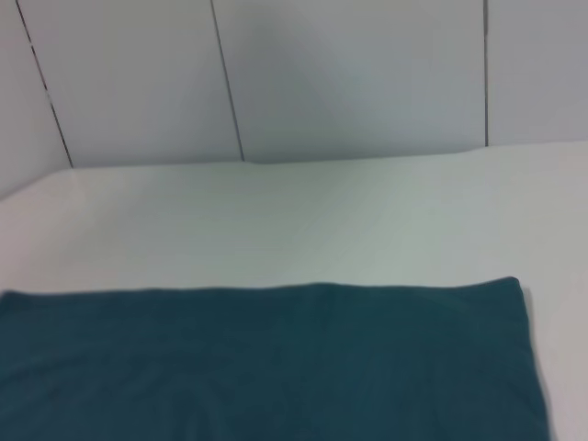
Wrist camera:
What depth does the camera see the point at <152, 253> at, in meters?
0.672 meters, roughly.

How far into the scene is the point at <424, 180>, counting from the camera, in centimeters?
Around 73.9 centimeters.

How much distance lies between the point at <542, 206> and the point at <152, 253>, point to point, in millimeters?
Roughly 452 millimeters.

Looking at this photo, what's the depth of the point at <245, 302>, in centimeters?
Roughly 53.2 centimeters from the viewpoint.

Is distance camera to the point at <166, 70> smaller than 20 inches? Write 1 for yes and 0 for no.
0

